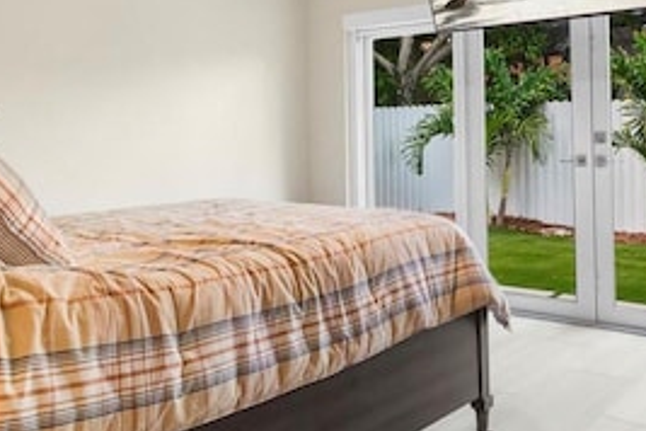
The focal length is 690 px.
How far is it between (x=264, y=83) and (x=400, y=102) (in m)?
0.98

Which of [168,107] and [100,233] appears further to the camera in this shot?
[168,107]

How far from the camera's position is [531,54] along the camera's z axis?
13.6 feet

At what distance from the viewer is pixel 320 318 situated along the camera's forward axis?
2.18 m

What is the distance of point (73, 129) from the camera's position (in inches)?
165

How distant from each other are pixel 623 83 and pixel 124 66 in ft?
9.70

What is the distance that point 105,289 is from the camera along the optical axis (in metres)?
1.81

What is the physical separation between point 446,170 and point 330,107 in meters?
1.04

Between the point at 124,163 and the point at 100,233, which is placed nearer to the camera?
the point at 100,233

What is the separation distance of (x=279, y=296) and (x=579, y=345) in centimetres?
227

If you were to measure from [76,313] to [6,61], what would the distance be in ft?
8.66

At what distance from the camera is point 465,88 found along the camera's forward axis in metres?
4.50

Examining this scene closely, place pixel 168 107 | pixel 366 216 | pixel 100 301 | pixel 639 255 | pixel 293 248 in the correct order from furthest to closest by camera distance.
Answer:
pixel 168 107 > pixel 639 255 > pixel 366 216 > pixel 293 248 > pixel 100 301

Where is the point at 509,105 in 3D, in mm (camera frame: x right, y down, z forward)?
(1212, -711, 4324)

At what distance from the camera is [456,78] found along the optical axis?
453 centimetres

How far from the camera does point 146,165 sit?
14.9ft

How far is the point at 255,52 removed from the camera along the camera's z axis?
198 inches

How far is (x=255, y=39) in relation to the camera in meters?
5.02

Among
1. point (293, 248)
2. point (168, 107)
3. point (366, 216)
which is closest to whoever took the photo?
point (293, 248)

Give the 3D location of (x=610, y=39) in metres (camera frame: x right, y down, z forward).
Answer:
(1.69, -1.02, 3.76)

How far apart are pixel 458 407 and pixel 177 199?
2.61 m

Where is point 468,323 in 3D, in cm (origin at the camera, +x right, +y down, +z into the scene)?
(58, 41, 273)

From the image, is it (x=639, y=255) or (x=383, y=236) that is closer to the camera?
(x=383, y=236)
